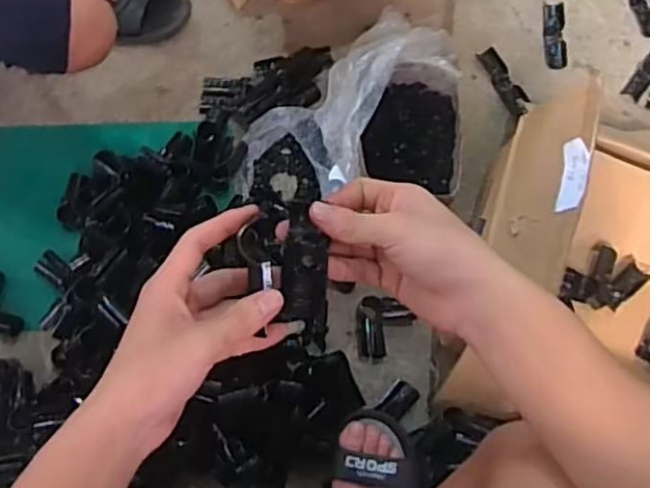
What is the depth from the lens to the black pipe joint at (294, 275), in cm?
46.1
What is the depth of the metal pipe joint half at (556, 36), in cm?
111.5
